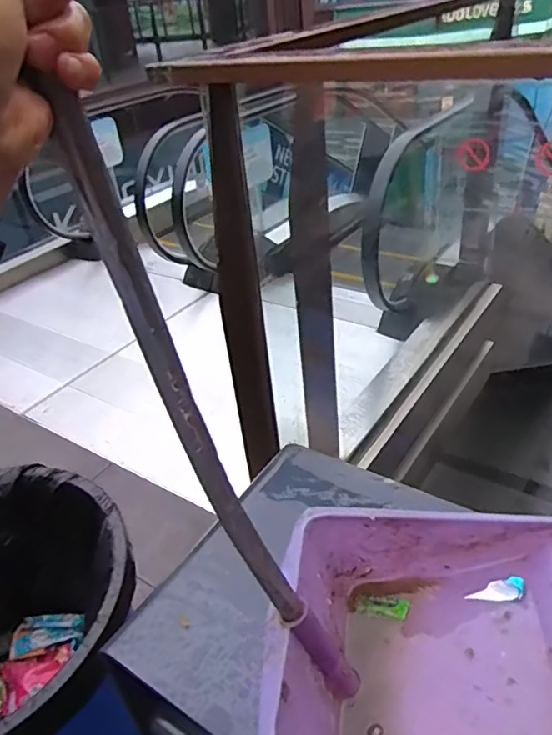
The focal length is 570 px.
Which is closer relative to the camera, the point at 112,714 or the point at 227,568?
the point at 227,568

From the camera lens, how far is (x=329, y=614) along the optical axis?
0.504 m

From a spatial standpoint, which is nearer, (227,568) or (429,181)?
(227,568)

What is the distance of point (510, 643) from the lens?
46.5 centimetres

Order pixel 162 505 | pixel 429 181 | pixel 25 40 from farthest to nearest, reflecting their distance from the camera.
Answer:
pixel 429 181 > pixel 162 505 > pixel 25 40

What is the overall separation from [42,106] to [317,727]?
44.4cm

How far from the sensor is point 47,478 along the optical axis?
1082mm

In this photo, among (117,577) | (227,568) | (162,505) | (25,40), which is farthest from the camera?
(162,505)

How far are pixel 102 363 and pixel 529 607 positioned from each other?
2.504m

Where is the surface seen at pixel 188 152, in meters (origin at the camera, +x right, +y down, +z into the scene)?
(-0.417, -1.022, 2.680)

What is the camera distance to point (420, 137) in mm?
2239

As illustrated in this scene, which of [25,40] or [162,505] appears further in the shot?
[162,505]

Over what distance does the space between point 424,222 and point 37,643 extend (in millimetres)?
2114

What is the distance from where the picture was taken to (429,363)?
219.2 centimetres

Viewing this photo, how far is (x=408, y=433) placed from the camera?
2097 mm

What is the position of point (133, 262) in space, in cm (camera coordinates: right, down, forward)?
(-7.4, -5.5, 29.5)

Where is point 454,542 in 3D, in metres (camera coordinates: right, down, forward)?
(0.165, 0.163, 0.524)

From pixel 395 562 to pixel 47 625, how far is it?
40.35 inches

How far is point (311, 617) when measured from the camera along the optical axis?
43.5cm

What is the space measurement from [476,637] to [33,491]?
86.5 centimetres

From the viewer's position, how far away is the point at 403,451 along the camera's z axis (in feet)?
6.879

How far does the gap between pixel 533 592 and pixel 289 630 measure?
221 mm

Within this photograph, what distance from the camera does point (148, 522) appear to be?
1.859m
